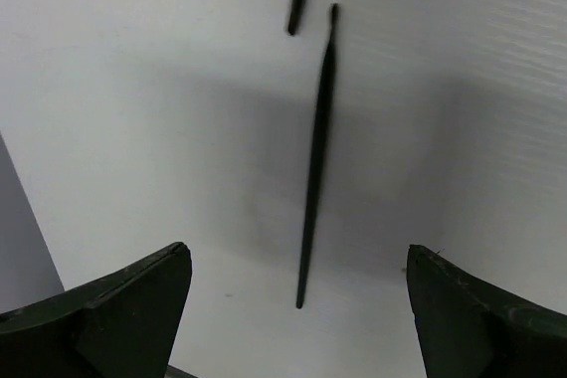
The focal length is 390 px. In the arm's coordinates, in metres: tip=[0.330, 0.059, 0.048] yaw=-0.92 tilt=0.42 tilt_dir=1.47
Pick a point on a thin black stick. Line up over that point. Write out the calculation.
Thin black stick: at (328, 74)
Going straight down, the gripper lands at: (326, 200)
Error right in the picture ≈ 0.000 m
Error up in the picture ≈ 0.058 m
Picture right, in the arm's axes = (cos(yaw), sin(yaw)) = (cos(-0.92), sin(-0.92)) = (0.606, -0.796)
Picture up, in the arm's axes = (-sin(yaw), cos(yaw)) = (0.796, 0.606)
Move = error right × picture right + error up × picture up = 0.000 × (0.606, -0.796) + 0.058 × (0.796, 0.606) = (0.046, 0.035) m
New position = tip + move = (0.330, 0.059) + (0.046, 0.035) = (0.376, 0.094) m
Distance to move = √(0.046² + 0.035²) = 0.058 m
Lined up already (within 0.02 m)? 0.058 ≥ 0.02, so no
